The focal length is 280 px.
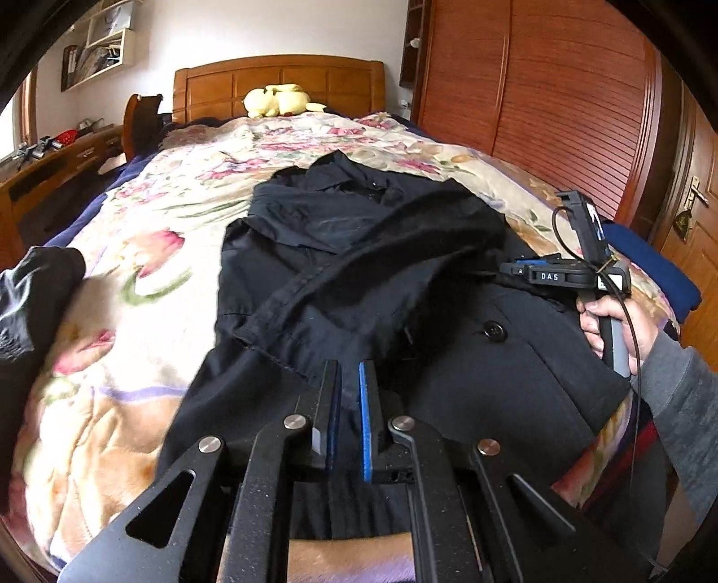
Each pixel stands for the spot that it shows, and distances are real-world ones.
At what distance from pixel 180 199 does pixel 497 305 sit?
566 millimetres

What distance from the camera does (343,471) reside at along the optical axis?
0.127 metres

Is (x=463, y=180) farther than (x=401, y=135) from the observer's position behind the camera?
No

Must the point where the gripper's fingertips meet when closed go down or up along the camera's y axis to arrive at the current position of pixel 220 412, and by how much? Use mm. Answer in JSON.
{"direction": "down", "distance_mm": 32}

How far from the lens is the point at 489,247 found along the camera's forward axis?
0.329 meters

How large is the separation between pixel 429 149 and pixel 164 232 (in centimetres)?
82.9

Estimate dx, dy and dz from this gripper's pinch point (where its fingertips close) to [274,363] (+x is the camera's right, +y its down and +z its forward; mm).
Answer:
(-52, 7, 47)

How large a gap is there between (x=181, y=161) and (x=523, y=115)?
1263 mm

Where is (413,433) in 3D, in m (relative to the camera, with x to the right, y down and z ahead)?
(0.017, 0.037, 0.070)

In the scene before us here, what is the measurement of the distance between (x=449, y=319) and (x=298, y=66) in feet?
6.023

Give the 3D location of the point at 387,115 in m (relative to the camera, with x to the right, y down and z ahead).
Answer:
(0.213, -1.127, 1.394)

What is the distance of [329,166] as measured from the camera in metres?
0.521

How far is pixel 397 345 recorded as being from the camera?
179 millimetres

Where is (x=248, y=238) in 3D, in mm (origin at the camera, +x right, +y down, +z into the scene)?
(-119, -72, 299)

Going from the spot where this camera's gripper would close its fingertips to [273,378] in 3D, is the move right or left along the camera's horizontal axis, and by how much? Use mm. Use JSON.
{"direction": "left", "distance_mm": 51}

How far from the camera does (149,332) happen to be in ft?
0.677

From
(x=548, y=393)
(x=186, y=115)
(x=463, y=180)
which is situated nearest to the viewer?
(x=548, y=393)

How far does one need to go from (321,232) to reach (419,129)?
132.8 centimetres

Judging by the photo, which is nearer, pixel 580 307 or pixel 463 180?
pixel 580 307

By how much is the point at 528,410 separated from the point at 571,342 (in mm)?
109

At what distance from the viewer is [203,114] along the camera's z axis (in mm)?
1211

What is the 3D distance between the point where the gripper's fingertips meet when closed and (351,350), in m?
0.040

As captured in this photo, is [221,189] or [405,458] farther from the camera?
[221,189]

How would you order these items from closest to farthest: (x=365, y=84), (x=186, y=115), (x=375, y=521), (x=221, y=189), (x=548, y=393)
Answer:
(x=375, y=521)
(x=548, y=393)
(x=221, y=189)
(x=186, y=115)
(x=365, y=84)

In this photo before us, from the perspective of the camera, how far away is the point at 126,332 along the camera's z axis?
0.663 ft

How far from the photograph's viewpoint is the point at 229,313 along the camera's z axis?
21.8cm

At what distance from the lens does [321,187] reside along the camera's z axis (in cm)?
45.8
